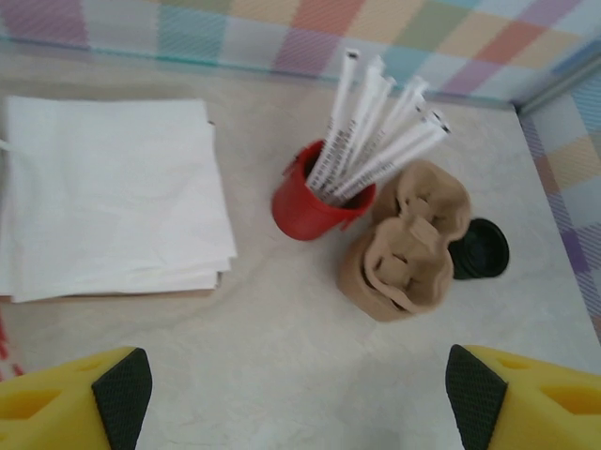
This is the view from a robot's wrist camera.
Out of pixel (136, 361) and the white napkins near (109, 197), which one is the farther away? The white napkins near (109, 197)
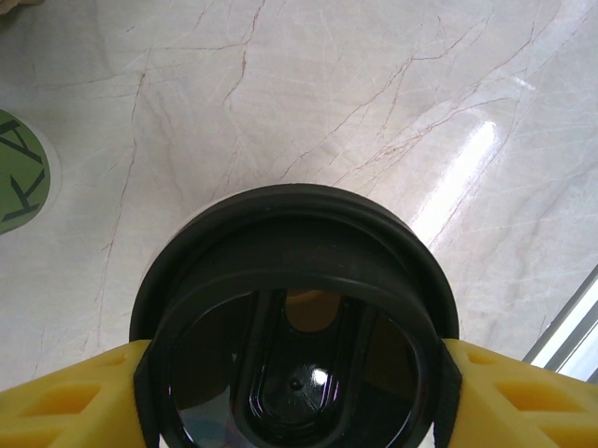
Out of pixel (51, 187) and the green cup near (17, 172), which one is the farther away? Pixel (51, 187)
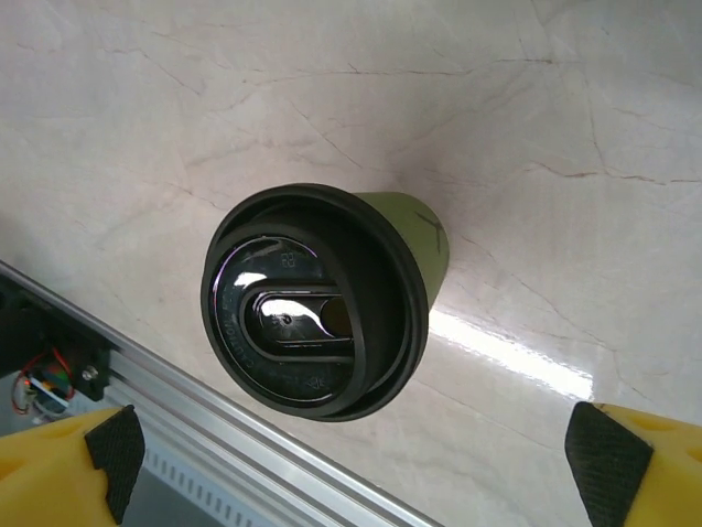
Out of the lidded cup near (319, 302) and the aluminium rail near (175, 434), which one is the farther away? The aluminium rail
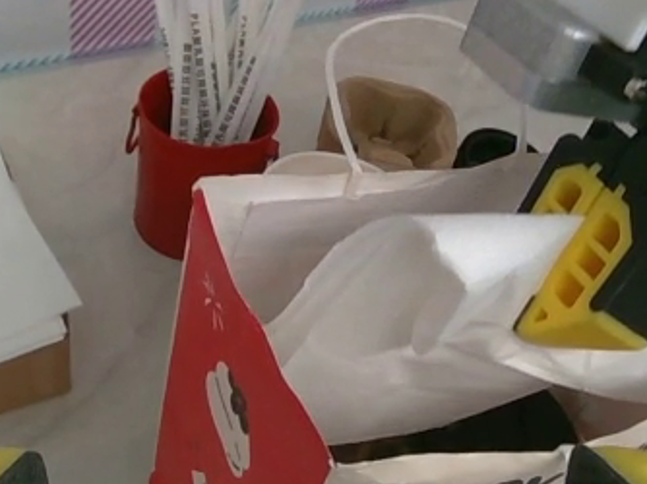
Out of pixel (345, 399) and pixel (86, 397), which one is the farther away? Pixel (86, 397)
